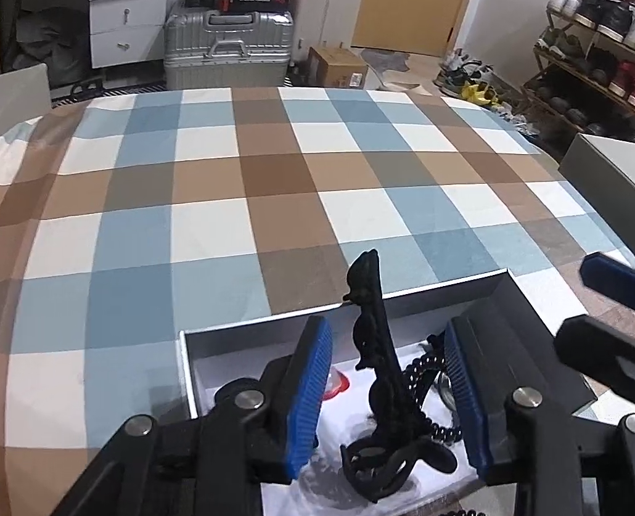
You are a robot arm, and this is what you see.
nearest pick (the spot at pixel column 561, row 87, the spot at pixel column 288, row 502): the spot at pixel column 288, row 502
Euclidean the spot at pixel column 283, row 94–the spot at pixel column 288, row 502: 44 centimeters
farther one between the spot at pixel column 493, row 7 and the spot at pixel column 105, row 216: the spot at pixel column 493, row 7
